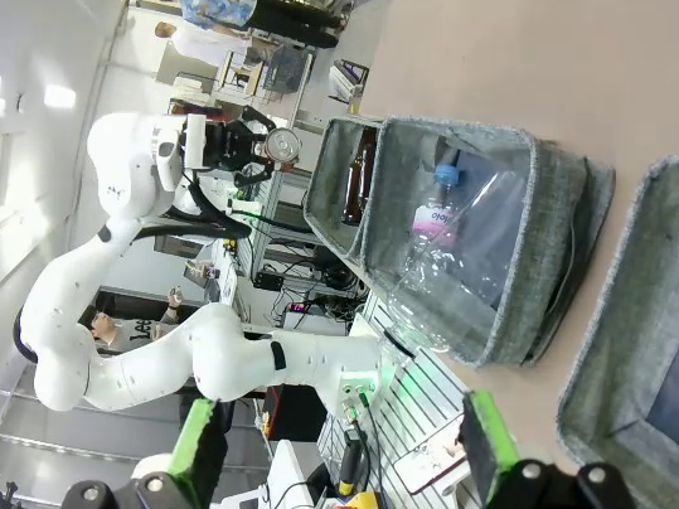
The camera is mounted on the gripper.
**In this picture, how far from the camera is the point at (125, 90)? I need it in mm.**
It's 4731 millimeters away.

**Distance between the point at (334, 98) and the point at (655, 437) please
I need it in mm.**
About 3268 millimeters, straight-line.

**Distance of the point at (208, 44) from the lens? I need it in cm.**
About 411.7 centimeters from the camera.

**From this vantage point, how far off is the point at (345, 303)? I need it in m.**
About 2.630 meters from the camera.

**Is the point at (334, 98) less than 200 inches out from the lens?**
yes

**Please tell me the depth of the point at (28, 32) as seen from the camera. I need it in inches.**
Its depth is about 97.7 inches.

